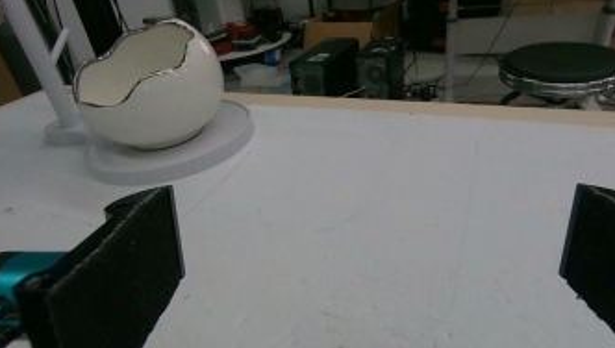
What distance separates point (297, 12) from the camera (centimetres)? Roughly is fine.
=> Roughly 326 centimetres from the viewpoint.
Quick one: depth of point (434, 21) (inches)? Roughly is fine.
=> It's about 104 inches away.
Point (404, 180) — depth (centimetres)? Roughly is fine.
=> About 31 centimetres.
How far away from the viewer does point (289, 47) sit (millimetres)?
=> Depth: 3278 millimetres.
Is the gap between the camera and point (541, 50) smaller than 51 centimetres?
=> no
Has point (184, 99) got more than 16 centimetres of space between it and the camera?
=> yes
